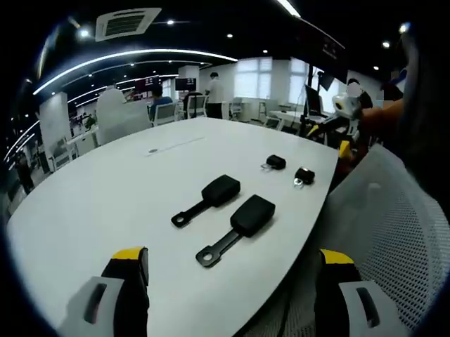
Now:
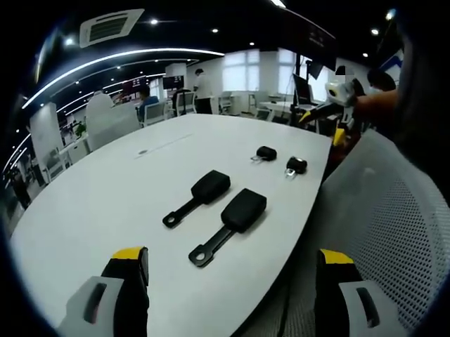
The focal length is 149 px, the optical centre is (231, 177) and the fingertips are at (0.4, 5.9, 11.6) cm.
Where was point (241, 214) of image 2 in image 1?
[249, 218]
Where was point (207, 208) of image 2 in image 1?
[216, 210]
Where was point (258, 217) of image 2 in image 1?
[266, 223]
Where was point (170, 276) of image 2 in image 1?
[175, 275]
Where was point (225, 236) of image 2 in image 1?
[233, 239]
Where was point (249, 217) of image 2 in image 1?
[257, 223]
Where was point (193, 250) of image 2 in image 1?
[200, 251]
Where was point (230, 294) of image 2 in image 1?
[235, 295]
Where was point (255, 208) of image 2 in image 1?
[263, 214]
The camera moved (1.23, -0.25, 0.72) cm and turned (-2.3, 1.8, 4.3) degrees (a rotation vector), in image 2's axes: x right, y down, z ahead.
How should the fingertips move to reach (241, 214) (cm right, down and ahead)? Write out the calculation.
Match in image 1: (249, 218)
Lens distortion: small
With the camera's turn undone = (249, 218) rotated by (2.3, -1.8, -4.3) degrees = (247, 210)
Disparity in x = 247 − 241 = 6 px, too small to triangulate
Estimated depth ≈ 22.7 cm
Right of the camera = (x − centre x) × depth / focal length = (241 − 231) × 22.7 / 149 = 1.5 cm
Down from the camera = (y − centre y) × depth / focal length = (214 − 177) × 22.7 / 149 = 5.6 cm
From the fingertips = (right, down, depth) − fingertips = (1.5, 5.6, 22.7) − (0.4, 5.9, 11.6) = (1.1, -0.3, 11.1) cm
Between the fingers? no
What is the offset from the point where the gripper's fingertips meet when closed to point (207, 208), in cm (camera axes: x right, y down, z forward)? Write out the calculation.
Match in image 1: (216, 210)
Lens distortion: small
With the camera's turn undone = (216, 210) rotated by (2.3, -1.8, -4.3) degrees = (214, 205)
Disparity in x = 214 − 207 = 7 px, too small to triangulate
Estimated depth ≈ 27.5 cm
Right of the camera = (x − centre x) × depth / focal length = (207 − 231) × 27.5 / 149 = -4.4 cm
Down from the camera = (y − centre y) × depth / focal length = (208 − 177) × 27.5 / 149 = 5.7 cm
From the fingertips = (right, down, depth) − fingertips = (-4.4, 5.7, 27.5) − (0.4, 5.9, 11.6) = (-4.8, -0.2, 15.9) cm
Between the fingers? no
